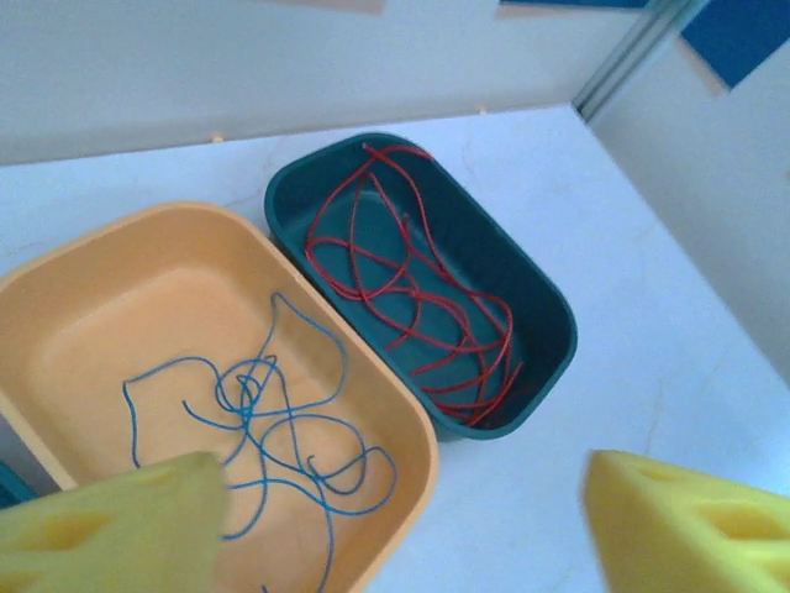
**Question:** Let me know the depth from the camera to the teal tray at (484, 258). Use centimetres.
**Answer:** 41.9

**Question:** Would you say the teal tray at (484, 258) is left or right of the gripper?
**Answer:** right

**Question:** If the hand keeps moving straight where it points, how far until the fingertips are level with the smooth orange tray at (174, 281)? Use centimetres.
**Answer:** 24.1

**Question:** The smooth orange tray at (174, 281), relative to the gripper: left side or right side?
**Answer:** left

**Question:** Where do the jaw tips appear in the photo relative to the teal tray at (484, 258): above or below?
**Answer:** below

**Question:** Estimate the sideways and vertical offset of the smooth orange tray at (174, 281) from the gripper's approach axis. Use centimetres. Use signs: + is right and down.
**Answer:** -15.9, 6.6

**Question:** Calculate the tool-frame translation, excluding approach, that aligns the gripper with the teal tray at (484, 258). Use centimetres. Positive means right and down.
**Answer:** 7.3, 8.1

